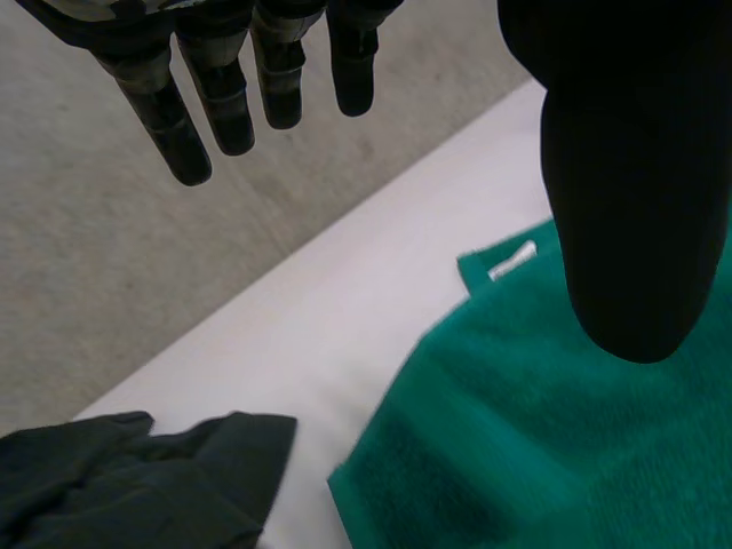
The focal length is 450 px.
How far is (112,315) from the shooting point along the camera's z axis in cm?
59.5

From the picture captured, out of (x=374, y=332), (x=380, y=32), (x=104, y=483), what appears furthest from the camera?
(x=380, y=32)

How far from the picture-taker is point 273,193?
0.685m

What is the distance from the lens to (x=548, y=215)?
410mm

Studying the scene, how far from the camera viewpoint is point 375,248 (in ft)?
1.798

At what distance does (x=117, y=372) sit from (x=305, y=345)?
0.340 meters

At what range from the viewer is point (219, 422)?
338 mm

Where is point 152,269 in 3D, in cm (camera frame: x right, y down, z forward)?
(-29.4, -1.2, 61.3)

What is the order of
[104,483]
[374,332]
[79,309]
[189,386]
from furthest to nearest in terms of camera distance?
[79,309] → [189,386] → [374,332] → [104,483]

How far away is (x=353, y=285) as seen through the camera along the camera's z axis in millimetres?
488

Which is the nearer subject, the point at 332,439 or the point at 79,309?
the point at 332,439

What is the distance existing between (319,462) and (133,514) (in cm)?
10.9

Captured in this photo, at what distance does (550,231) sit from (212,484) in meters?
0.320

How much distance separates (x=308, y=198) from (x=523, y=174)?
0.338m

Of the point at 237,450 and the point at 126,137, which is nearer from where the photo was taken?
the point at 237,450

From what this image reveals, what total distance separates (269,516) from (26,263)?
473 mm

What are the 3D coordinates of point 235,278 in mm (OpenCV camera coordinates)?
(-198, 0, 673)

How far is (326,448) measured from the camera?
0.297 m

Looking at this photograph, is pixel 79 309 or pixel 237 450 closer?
pixel 237 450

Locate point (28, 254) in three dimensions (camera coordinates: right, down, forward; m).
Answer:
(-0.410, -0.029, 0.538)

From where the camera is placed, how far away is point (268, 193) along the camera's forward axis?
2.234 feet

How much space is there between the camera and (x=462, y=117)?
0.851 metres

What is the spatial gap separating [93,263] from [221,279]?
16.5 centimetres
